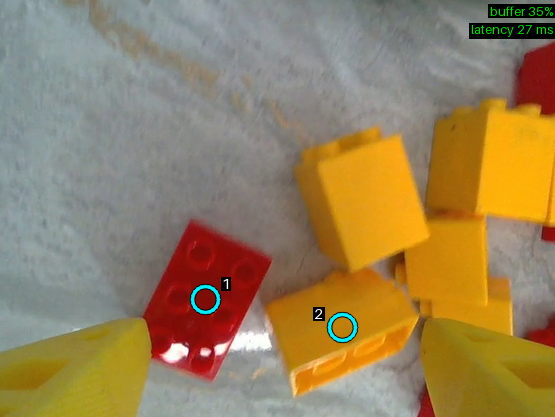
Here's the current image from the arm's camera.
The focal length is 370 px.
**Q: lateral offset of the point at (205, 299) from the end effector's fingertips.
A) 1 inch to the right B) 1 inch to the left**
B

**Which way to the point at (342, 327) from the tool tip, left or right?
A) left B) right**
B

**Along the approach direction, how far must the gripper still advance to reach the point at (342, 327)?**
1 inch.

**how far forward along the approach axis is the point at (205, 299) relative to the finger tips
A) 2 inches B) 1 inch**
B

